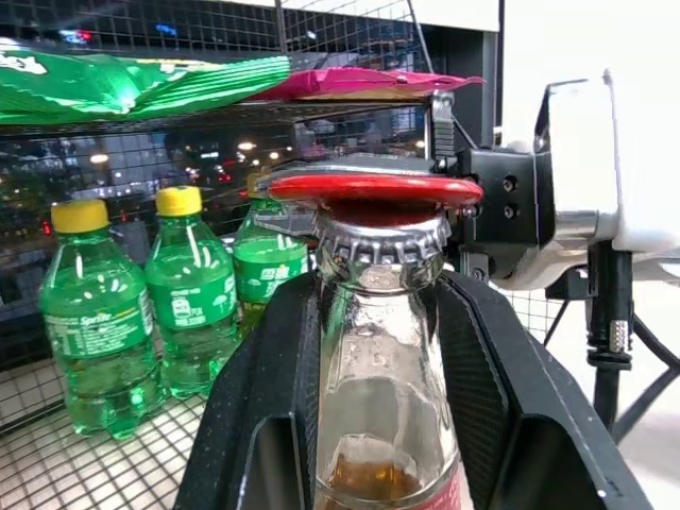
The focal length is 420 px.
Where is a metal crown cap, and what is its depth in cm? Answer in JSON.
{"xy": [419, 241], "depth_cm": 8.2}
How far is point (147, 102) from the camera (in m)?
0.156
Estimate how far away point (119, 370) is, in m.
0.273
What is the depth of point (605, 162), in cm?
11.2
